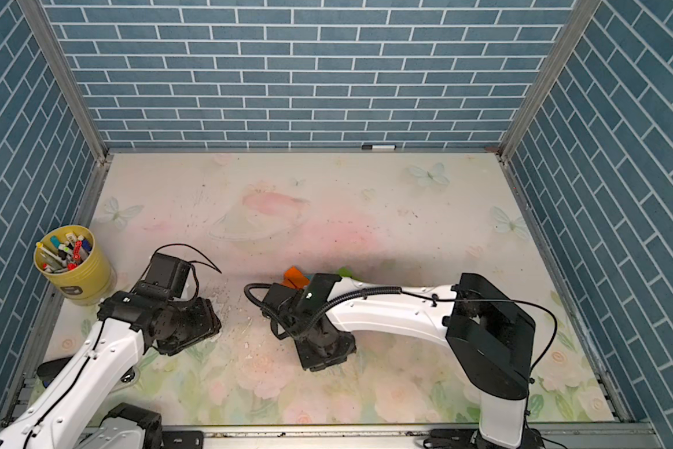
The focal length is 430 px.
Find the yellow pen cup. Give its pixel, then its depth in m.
(70, 258), 0.900 m
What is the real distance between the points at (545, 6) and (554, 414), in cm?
84.5
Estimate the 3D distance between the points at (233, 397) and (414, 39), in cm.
87.2
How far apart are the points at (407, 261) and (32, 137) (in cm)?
90.2
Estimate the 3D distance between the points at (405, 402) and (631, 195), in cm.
59.0
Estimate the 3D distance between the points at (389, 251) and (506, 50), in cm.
56.2
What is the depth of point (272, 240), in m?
1.043
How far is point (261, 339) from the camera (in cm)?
88.9
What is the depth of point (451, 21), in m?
0.967
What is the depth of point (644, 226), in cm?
79.0
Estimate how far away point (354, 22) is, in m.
0.966
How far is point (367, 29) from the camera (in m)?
0.983
